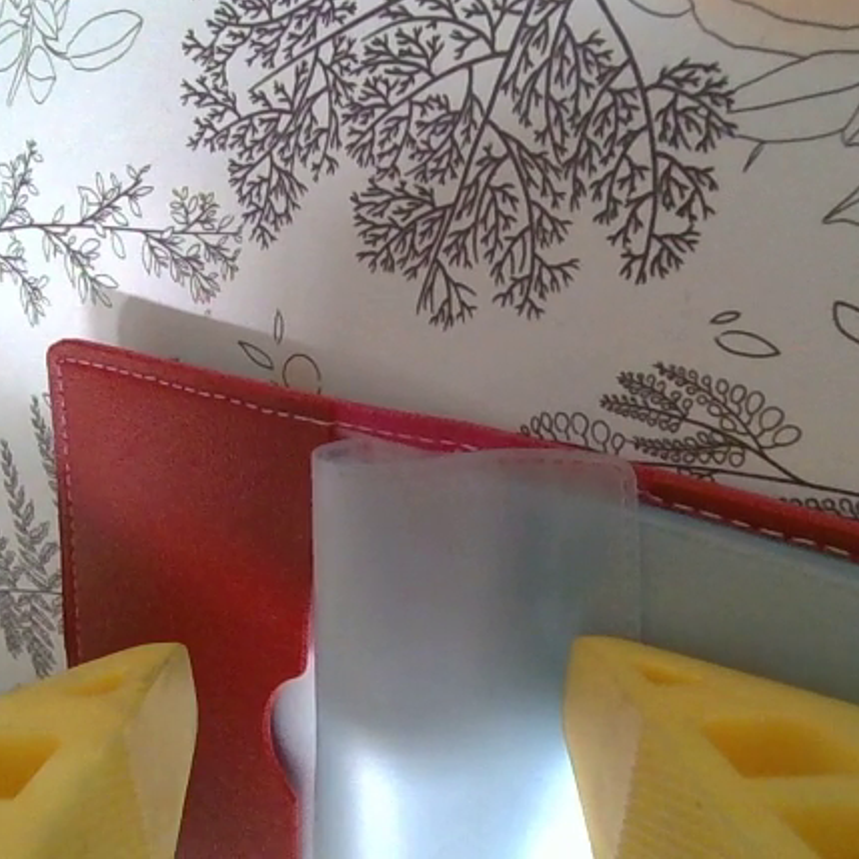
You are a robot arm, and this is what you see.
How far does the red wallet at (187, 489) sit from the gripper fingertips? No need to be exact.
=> 0.05 meters.
